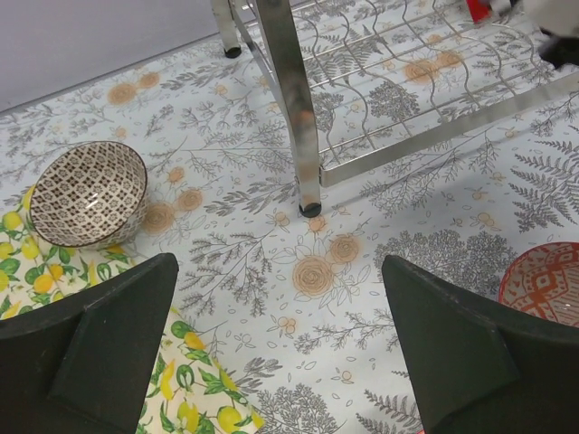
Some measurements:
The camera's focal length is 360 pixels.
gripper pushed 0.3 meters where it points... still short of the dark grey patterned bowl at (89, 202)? no
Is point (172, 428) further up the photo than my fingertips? no
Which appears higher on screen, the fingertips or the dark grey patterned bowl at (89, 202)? the dark grey patterned bowl at (89, 202)
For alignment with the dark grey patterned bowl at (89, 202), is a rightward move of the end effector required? no
